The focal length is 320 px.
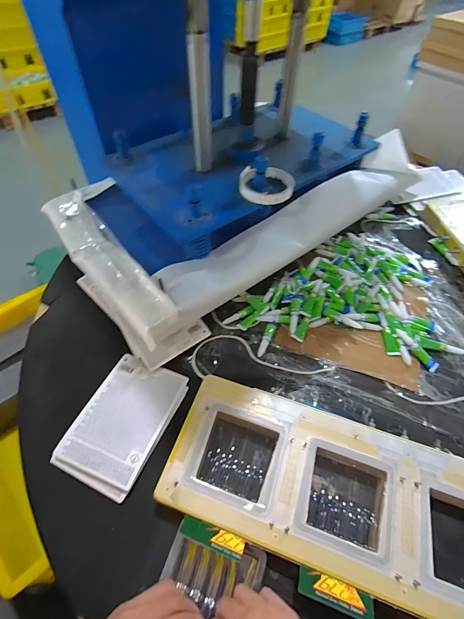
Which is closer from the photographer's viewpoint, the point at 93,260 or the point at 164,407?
the point at 164,407

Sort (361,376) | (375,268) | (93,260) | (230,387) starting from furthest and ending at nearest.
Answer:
(375,268) > (93,260) > (361,376) > (230,387)

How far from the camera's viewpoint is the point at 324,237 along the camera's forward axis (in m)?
0.611

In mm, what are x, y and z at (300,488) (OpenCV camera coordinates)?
(81, 212, 379)

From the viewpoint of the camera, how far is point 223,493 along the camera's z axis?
1.249ft

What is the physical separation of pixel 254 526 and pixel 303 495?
67 millimetres

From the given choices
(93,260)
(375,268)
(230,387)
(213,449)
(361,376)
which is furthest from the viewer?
(375,268)

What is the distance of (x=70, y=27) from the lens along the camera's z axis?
0.569 m

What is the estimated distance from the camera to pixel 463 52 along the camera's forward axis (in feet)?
6.000

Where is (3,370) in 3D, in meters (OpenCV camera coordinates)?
(-0.529, 0.141, 0.742)

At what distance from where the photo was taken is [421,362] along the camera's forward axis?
0.518m

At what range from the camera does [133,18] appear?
618mm

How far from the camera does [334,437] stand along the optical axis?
41.5 centimetres

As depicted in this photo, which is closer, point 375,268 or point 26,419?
point 26,419

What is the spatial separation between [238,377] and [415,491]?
0.267m

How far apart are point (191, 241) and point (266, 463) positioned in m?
0.330

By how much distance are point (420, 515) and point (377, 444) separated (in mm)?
81

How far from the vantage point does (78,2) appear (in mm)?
551

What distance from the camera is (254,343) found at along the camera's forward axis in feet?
1.761

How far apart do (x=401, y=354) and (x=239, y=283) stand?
287 millimetres

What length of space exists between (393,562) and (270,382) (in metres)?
0.250

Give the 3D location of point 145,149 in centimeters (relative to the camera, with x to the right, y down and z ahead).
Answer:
(-16.3, -30.3, 60.6)
